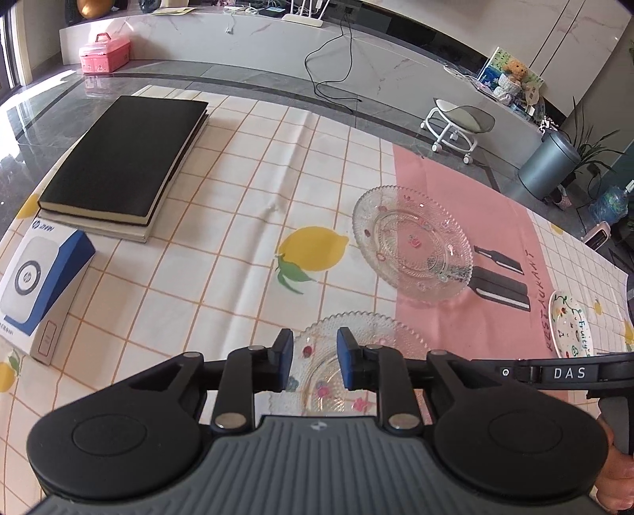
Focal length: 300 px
### What's the distance to the tablecloth located at column 221, row 277 from the camera position? Use cm. Roughly is fine. Use a full sentence.
The tablecloth located at column 221, row 277 lies at roughly 24 cm from the camera.

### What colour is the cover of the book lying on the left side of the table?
The cover is black.

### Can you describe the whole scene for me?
A black two-jawed gripper reaches over a table covered with a grid-patterned cloth decorated with lemons and a pink section. On the table are clear patterned glass plates, a dark book and a blue and white box. Behind it are a glossy floor, a low marble-look ledge, a small wheeled stool and a potted plant.

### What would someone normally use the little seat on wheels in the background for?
It is normally used for sitting on while being able to roll around.

